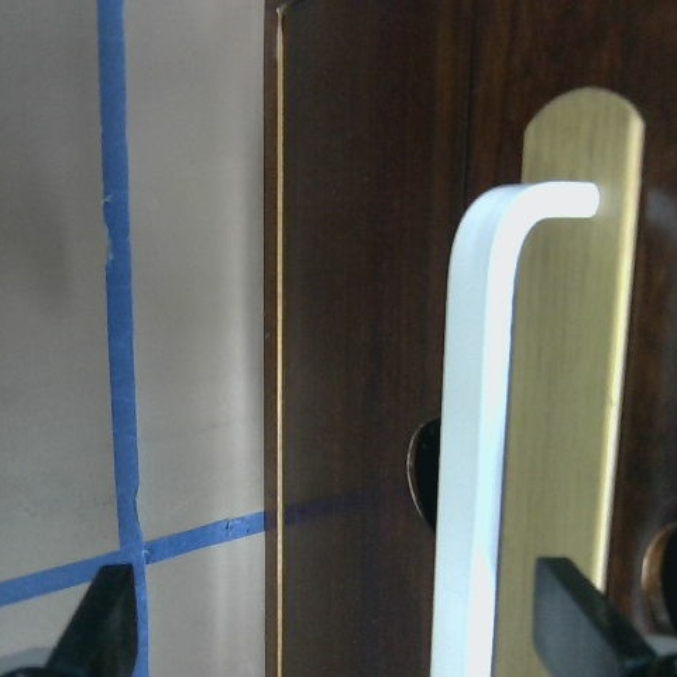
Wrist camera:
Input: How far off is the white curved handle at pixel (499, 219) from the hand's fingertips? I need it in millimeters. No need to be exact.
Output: 92 mm
